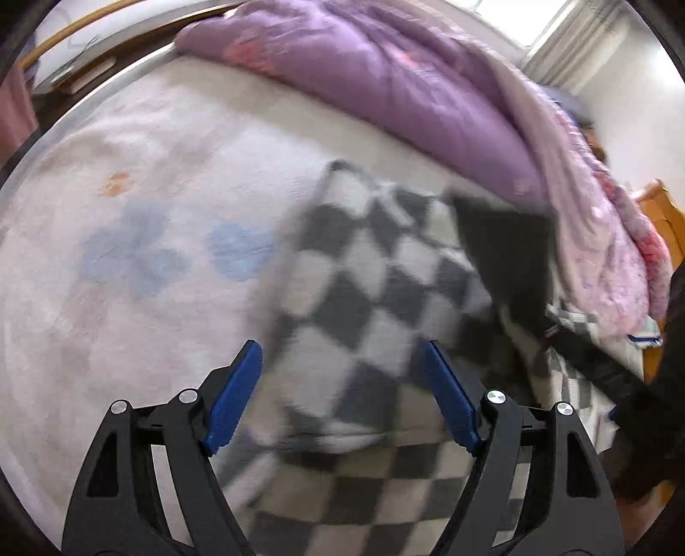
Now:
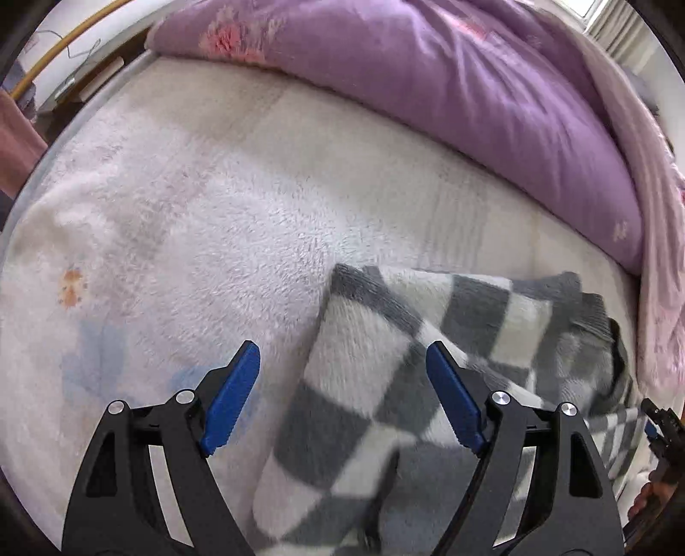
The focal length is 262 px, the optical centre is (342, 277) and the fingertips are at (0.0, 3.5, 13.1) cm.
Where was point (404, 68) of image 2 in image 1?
[360, 83]
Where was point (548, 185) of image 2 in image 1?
[457, 155]
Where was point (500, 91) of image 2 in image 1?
[424, 98]
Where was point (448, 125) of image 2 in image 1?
[388, 117]
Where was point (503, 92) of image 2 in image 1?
[426, 99]
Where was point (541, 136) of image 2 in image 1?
[451, 124]
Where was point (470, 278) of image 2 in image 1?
[402, 184]
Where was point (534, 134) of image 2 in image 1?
[446, 123]
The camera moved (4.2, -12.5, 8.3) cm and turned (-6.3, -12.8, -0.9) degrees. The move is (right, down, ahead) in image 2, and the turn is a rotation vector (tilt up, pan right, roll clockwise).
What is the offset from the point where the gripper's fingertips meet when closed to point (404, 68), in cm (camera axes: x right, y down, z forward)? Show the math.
In image 1: (360, 83)
Lens distortion: too large to triangulate
Depth by eye: about 17.2 cm
Right of the camera: about 5.5 cm
Down from the camera: about -18.5 cm
From the fingertips = (right, down, depth) - fingertips = (5.5, -18.5, 17.2) - (0.0, 3.5, 13.1) = (5.5, -22.0, 4.1) cm
Is that point where the fingertips would close? no
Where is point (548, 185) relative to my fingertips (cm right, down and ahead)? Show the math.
In image 1: (457, 155)
Lens distortion: too large to triangulate
Depth by eye: about 19.2 cm
Right of the camera: about 20.9 cm
Down from the camera: about -9.3 cm
From the fingertips = (right, down, depth) - fingertips = (20.9, -9.3, 19.2) - (0.0, 3.5, 13.1) = (20.9, -12.8, 6.1) cm
Is that point where the fingertips would close? no
